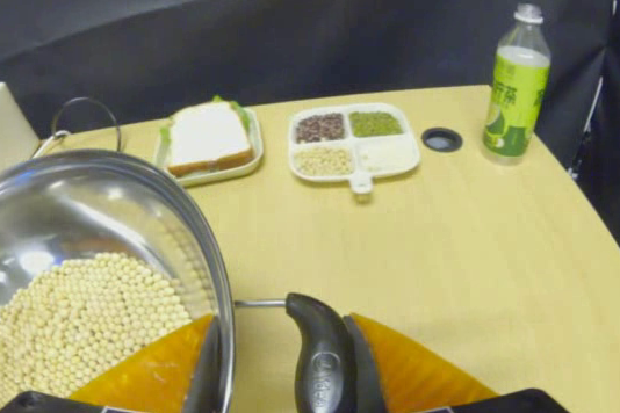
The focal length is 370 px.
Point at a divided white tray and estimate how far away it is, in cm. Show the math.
Pixel: (381, 145)
Edges: (288, 153), (419, 145)
Span in pixels = √((419 − 288)² + (153 − 145)²) = 131 px
Physical span ≈ 16.2 cm
Distance = focal length × physical span / span in pixels = 370 × 16.2 / 131 = 45.8 cm
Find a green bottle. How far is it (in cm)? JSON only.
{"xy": [520, 72], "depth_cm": 31.4}
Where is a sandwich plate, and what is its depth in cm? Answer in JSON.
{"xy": [200, 176], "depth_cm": 44.2}
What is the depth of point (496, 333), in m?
0.24
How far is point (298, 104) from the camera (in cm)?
56.7
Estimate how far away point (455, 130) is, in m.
0.46
